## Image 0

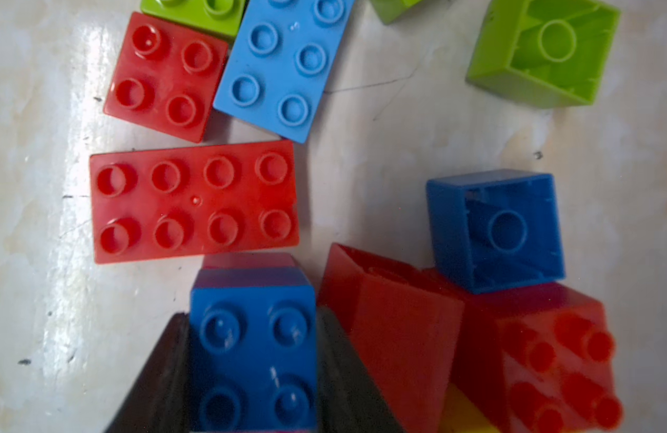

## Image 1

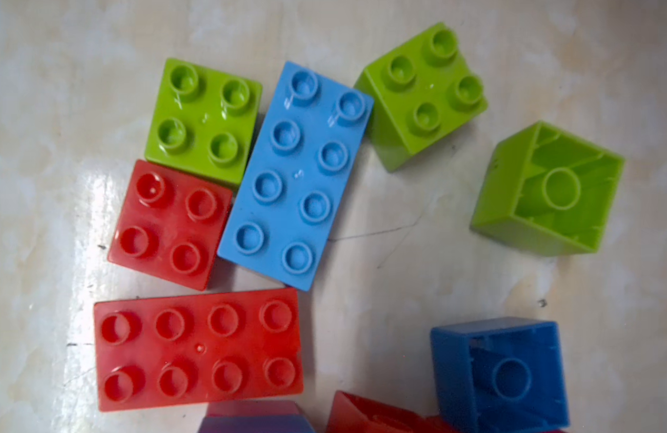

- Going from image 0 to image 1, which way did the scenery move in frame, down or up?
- down
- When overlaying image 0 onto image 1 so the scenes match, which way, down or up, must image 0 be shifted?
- down
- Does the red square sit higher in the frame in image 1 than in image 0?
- no
